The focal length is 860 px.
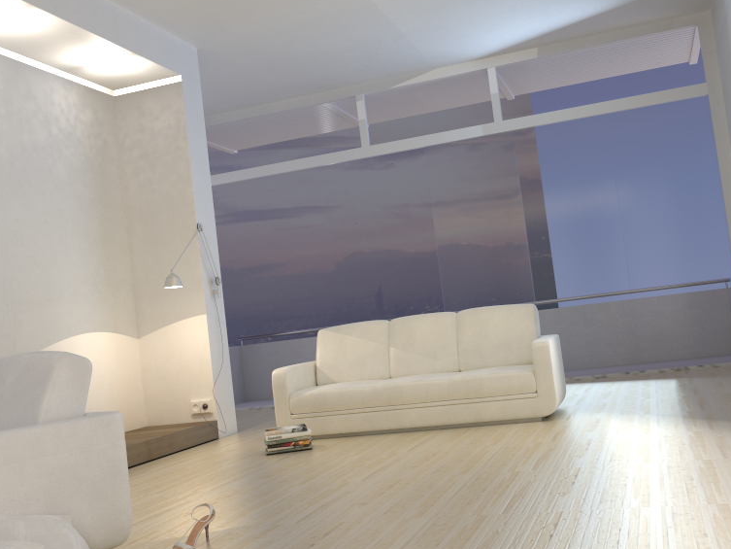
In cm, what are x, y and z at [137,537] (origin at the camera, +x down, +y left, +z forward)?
(116, 100, 380)

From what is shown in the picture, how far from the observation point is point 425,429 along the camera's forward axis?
6.35m

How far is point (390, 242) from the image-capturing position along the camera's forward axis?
15.3 meters

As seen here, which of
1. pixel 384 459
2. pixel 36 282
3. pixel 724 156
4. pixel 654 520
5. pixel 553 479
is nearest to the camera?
pixel 654 520

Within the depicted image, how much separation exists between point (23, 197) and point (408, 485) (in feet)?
13.0

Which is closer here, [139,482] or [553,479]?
[553,479]

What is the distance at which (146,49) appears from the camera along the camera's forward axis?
7.17 m

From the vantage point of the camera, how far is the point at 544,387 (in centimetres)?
605

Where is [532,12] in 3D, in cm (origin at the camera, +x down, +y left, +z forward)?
(-249, -158, 813)

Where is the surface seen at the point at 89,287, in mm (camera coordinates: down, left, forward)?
(105, 2299, 7187)

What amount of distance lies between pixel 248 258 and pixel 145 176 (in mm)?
6539

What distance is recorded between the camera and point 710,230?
8692 millimetres

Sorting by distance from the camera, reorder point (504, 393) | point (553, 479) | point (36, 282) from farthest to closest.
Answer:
point (36, 282)
point (504, 393)
point (553, 479)

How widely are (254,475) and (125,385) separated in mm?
2727

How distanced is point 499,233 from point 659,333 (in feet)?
6.41

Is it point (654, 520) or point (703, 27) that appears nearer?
point (654, 520)

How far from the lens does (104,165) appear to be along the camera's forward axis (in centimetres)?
761

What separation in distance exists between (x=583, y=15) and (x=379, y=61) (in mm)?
2134

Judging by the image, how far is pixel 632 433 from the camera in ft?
16.6

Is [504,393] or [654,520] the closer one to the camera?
[654,520]

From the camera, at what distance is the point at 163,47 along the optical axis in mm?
7449

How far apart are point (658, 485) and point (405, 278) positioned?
11.7 m

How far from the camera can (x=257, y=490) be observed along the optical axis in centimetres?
465
